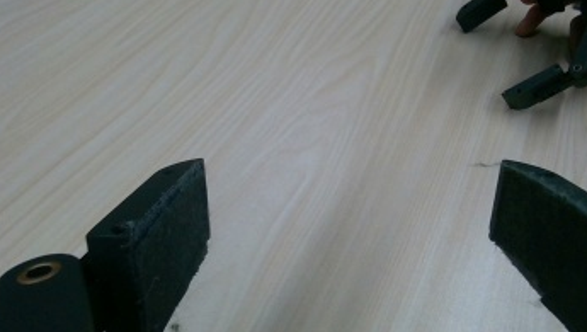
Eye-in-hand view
Depth check: which is nearer the camera, the point at (324, 283) or the point at (427, 26)?
the point at (324, 283)
Work out how far the point at (465, 186) is from the camera's viewpoint. [mm]
It's roughly 234 mm from the lens.
the depth at the point at (302, 60)? [mm]
Around 297 mm.
From the camera's point of view, which is nearer: the point at (153, 164) or the point at (157, 232)?
The nearer one is the point at (157, 232).
